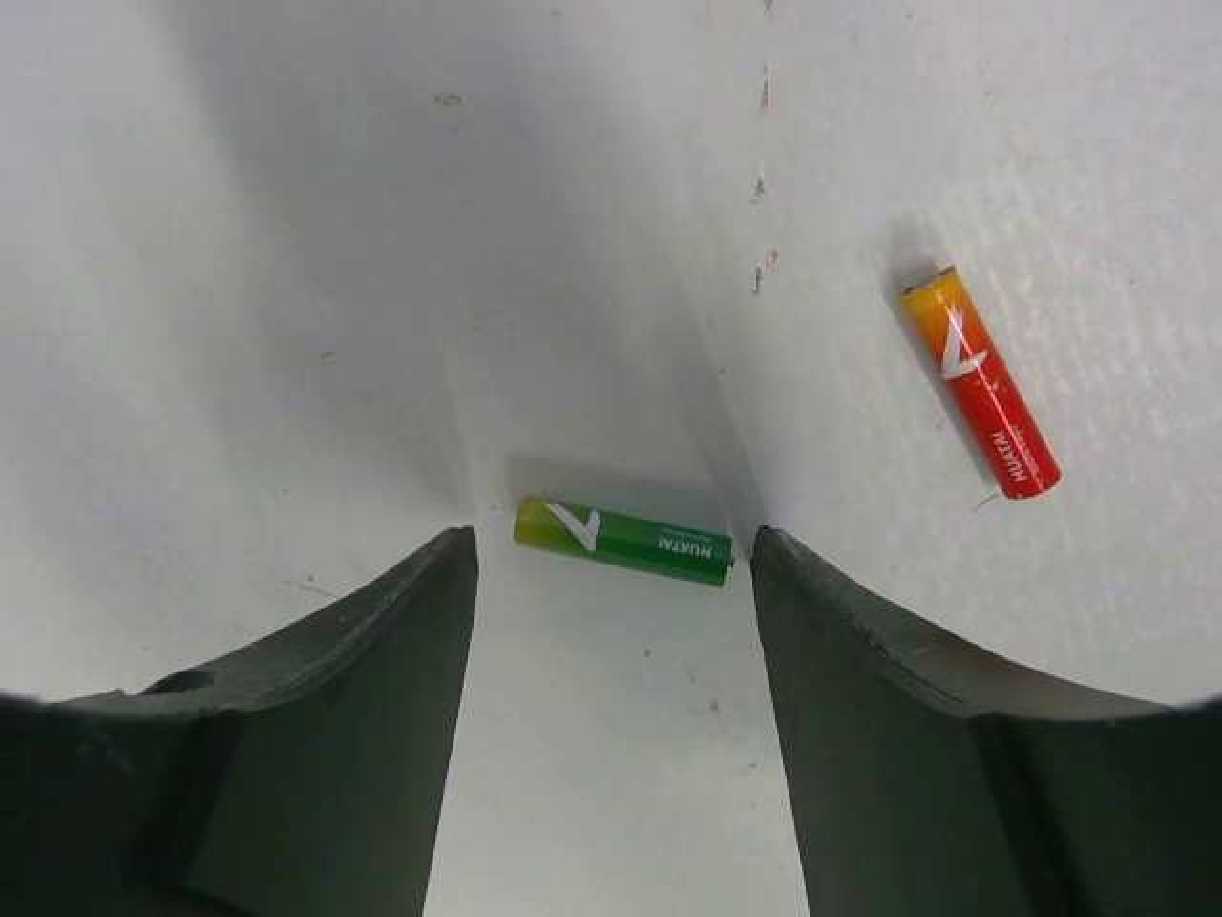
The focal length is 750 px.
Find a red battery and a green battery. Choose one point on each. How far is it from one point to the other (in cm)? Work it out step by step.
Red battery: at (980, 381), depth: about 12.8 cm
Green battery: at (621, 541), depth: about 14.7 cm
Offset across the image: about 6.8 cm
Depth offset = 14.7 - 12.8 = 1.9 cm
Distance = sqrt(offset across the image^2 + depth offset^2) = sqrt(6.8^2 + 1.9^2) = 7.1 cm
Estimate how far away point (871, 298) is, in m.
0.135
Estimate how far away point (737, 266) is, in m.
0.137
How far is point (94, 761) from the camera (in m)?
0.046
